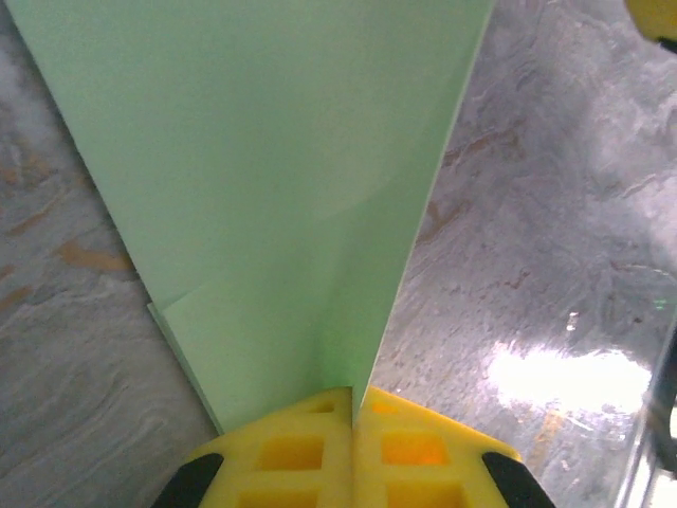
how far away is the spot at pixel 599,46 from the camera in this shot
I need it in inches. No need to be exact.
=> 7
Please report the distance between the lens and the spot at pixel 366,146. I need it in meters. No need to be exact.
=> 0.10
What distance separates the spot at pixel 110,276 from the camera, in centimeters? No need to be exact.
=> 7
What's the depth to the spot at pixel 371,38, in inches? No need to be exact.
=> 4
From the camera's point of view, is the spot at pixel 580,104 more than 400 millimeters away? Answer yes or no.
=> no
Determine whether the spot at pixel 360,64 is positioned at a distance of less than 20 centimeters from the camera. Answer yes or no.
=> yes
